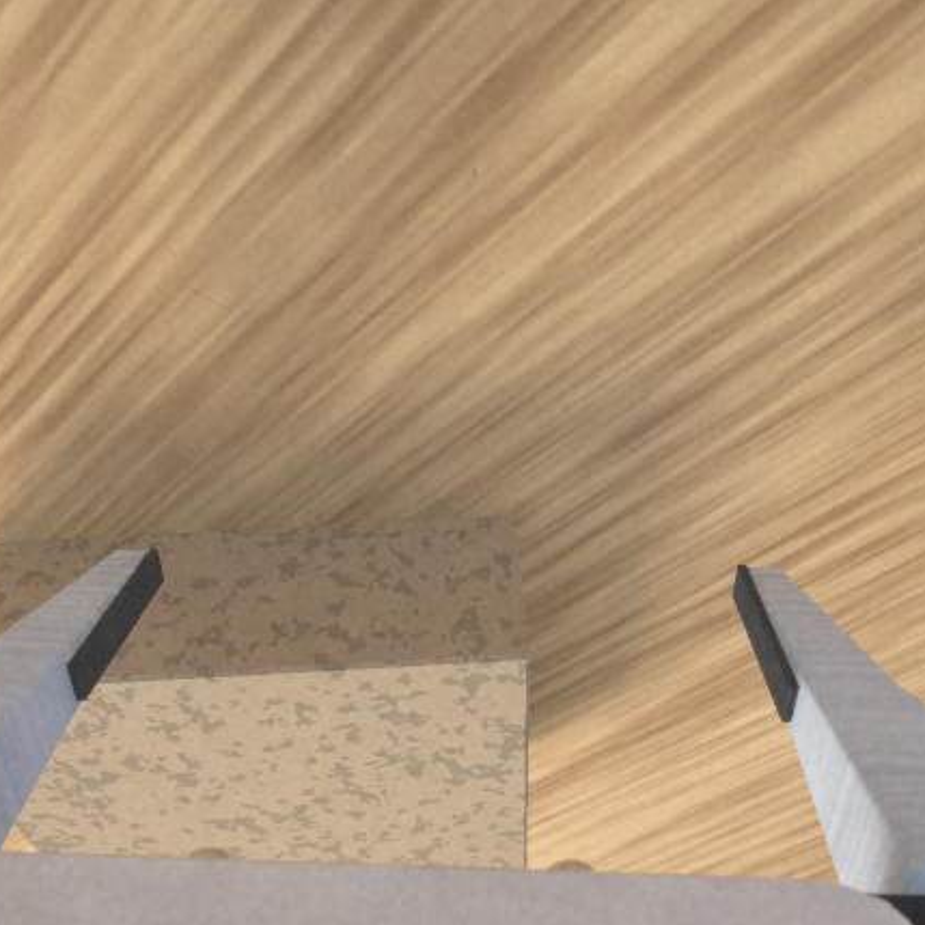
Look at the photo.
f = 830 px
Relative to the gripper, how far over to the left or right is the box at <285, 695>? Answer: From here, 3.0 cm left.
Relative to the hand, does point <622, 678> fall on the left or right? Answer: Going by the photo, right.
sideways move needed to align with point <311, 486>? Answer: Should be 3.0 cm left.
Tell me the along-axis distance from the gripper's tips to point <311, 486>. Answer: 2.9 cm or so.
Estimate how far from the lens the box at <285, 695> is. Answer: Maybe 15.4 cm.
